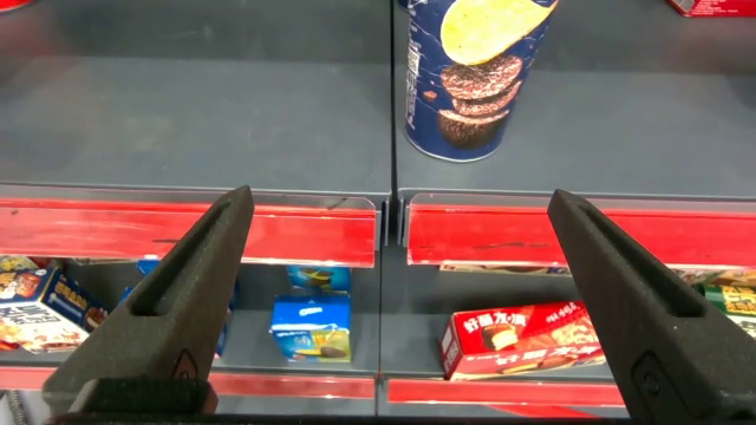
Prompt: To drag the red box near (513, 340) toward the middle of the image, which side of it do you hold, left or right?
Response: left

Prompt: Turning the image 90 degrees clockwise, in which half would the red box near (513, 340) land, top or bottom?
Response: bottom

